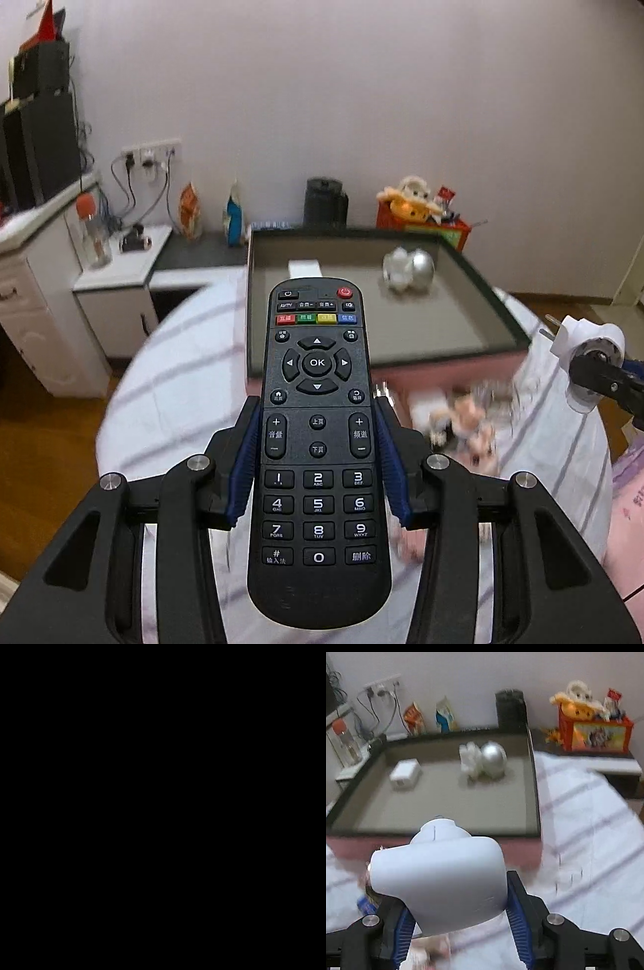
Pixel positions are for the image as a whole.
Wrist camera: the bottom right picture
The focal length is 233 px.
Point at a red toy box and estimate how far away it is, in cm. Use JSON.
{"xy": [597, 730], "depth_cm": 79.9}
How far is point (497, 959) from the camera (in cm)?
17.9
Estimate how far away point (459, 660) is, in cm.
91.3
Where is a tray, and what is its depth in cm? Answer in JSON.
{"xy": [535, 802], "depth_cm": 23.6}
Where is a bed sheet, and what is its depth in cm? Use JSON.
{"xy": [597, 847], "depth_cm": 23.3}
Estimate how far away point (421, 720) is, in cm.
114.0
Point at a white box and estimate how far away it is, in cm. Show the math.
Position in the image: (405, 773)
Edges: (389, 774), (419, 774)
Apparent size = 419 - 389 = 30 px
Actual size ~ 5.2 cm
Depth = focal length * actual size / apparent size = 233 * 5.2 / 30 = 40.4 cm
